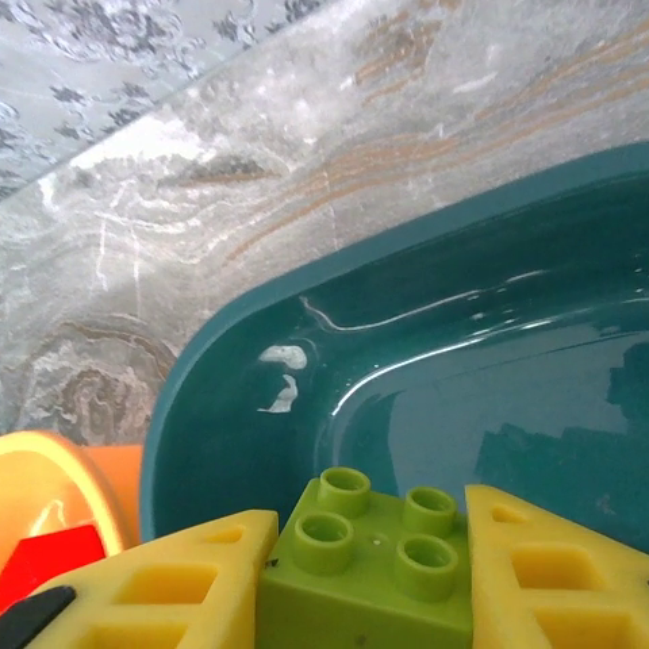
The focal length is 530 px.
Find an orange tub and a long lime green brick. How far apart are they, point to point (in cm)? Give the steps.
Orange tub: pixel (12, 487), depth ≈ 22.1 cm
Long lime green brick: pixel (367, 568), depth ≈ 7.0 cm
Gap in the image plane ≈ 15.0 cm
Depth gap = 22.1 - 7.0 = 15.1 cm
Total distance = sqrt(gap in the image plane^2 + depth gap^2) = sqrt(15.0^2 + 15.1^2) = 21.3 cm
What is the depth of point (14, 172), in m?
0.308
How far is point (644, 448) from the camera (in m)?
0.132
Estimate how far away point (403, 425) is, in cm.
16.4
